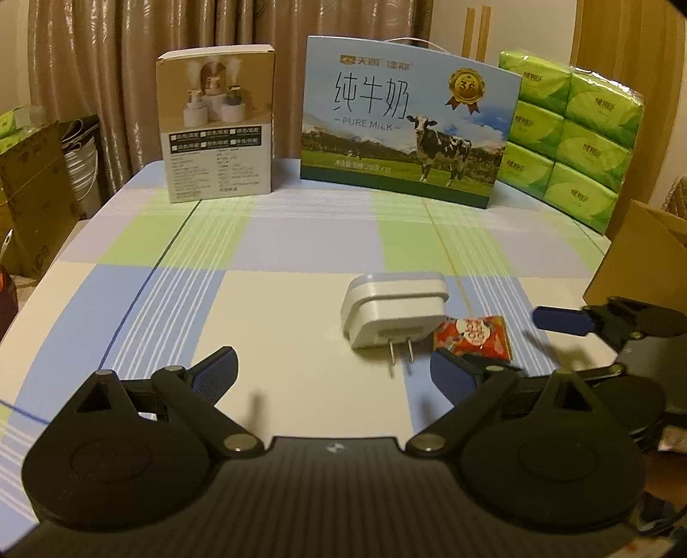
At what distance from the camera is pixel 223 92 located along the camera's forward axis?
29.1 centimetres

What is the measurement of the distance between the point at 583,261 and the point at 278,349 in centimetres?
40.4

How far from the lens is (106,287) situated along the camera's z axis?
0.783 feet

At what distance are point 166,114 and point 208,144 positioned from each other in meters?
0.063

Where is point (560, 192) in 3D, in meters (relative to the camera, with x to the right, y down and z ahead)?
(0.384, -0.138, 0.439)

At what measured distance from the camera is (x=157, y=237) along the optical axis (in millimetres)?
301

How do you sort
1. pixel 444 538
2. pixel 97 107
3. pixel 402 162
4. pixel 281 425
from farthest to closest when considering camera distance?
pixel 97 107 → pixel 402 162 → pixel 281 425 → pixel 444 538

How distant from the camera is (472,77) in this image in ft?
1.011

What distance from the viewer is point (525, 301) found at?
0.273 m

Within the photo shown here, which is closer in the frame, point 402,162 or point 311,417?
point 311,417

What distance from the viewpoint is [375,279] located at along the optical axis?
18.7 cm

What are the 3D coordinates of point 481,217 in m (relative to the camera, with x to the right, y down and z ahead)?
(0.195, -0.075, 0.394)

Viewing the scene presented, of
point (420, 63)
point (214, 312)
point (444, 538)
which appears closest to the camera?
point (444, 538)

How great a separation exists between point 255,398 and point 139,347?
97 mm

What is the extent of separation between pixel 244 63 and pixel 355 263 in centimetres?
24.2

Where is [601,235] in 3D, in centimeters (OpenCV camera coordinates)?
(46.0, -6.6, 41.1)

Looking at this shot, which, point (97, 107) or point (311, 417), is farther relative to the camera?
point (97, 107)

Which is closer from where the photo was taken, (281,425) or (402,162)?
(281,425)

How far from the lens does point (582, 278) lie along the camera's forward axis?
311mm

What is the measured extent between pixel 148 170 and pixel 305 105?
0.276 metres

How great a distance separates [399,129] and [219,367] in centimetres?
35.3

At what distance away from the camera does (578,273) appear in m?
0.319

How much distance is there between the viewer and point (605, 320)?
0.513 ft
